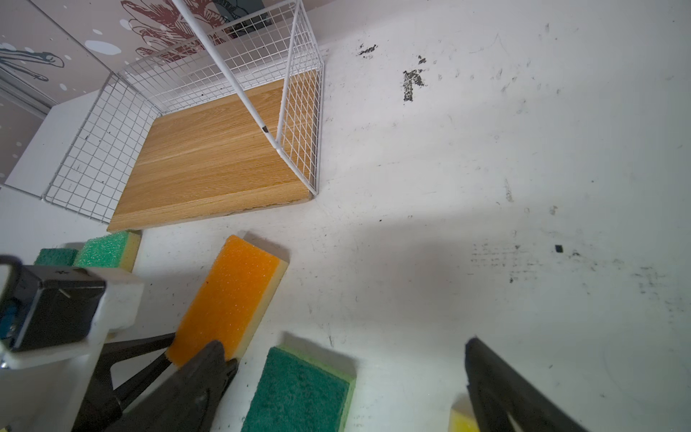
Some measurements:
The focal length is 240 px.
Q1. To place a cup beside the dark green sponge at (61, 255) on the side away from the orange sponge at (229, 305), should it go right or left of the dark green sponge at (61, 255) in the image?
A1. left

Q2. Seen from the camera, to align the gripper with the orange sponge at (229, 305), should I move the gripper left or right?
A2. left

